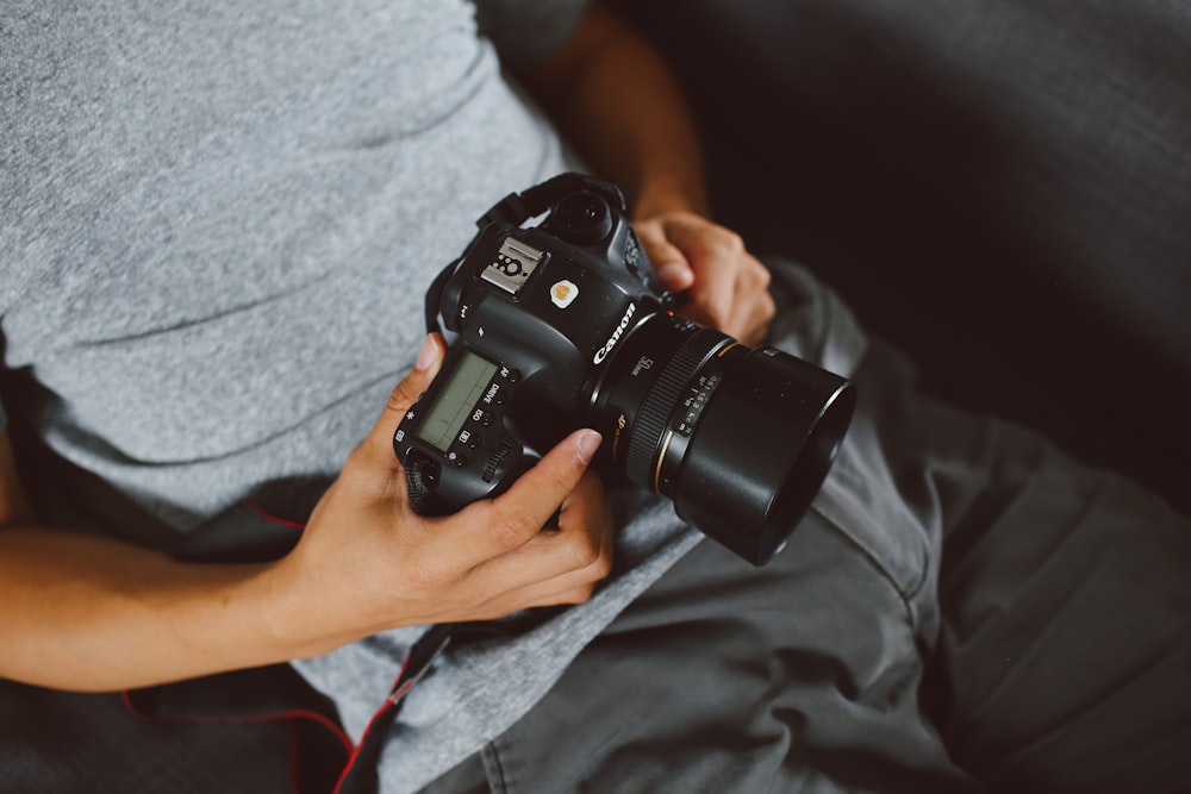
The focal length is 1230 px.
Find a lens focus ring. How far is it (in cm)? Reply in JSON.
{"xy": [666, 404], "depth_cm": 47.8}
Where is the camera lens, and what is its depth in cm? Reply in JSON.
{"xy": [722, 430], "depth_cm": 46.7}
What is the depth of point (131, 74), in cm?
51.0
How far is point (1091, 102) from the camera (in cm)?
62.7
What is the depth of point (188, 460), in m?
0.546
